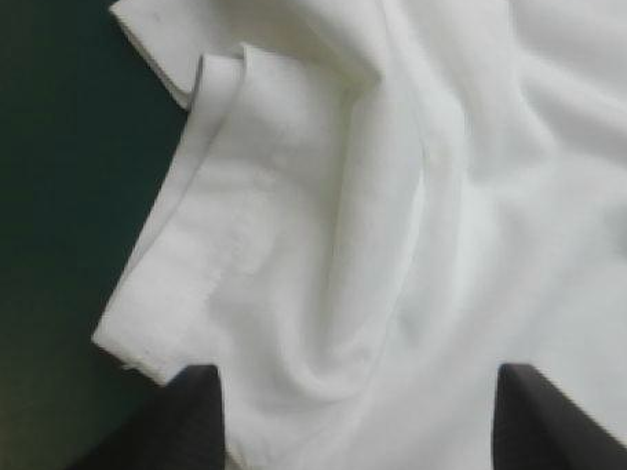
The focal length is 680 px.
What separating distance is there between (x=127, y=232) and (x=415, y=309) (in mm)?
95

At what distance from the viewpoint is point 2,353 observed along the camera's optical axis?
8.36 inches

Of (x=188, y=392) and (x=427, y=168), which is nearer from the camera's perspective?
(x=188, y=392)

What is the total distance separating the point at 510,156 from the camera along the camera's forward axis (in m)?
0.229

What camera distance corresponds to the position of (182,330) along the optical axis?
0.212m

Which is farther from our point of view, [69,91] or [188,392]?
[69,91]

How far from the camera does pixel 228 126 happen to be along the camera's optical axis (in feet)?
0.729

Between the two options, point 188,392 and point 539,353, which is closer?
point 188,392

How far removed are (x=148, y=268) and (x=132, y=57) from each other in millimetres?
70

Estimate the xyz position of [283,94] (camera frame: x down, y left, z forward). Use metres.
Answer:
(-0.046, 0.010, 0.225)

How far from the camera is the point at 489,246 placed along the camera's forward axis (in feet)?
0.738

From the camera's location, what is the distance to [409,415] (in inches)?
8.50

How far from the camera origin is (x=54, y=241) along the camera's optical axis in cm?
21.8

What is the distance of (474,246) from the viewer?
22.5cm

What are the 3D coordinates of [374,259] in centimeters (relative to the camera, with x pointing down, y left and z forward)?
(0.8, -2.0, 22.1)

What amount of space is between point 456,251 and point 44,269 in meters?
0.130

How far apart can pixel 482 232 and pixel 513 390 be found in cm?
12.7

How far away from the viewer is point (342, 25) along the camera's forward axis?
0.186 meters

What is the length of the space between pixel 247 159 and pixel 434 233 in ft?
0.218

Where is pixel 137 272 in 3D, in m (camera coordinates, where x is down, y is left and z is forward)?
(0.011, 0.054, 0.214)
